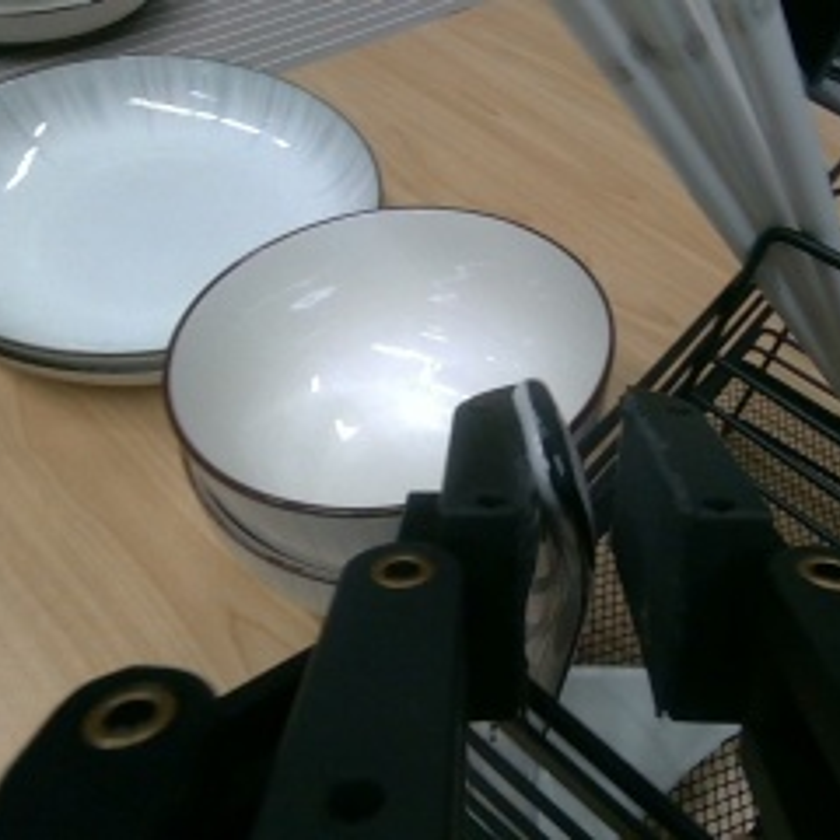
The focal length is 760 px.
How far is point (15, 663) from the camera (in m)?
0.220
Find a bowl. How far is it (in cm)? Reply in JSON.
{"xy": [407, 306], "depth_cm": 23.5}
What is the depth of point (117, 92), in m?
0.339
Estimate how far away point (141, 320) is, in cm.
29.3
